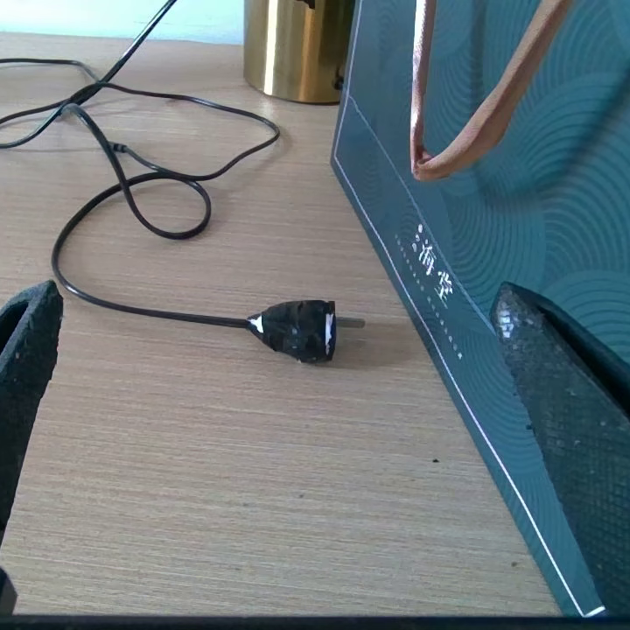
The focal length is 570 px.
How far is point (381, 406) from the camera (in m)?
0.27
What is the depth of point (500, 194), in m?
0.22
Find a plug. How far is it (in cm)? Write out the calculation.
Location: (295, 325)
Opposite edges: (305, 300), (305, 362)
Size in pixels = 362 - 300 = 62 px
True size ≈ 3.2 cm
Distance = focal length × true size / size in pixels = 570 × 3.2 / 62 = 29.4 cm
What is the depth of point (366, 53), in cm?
32.7
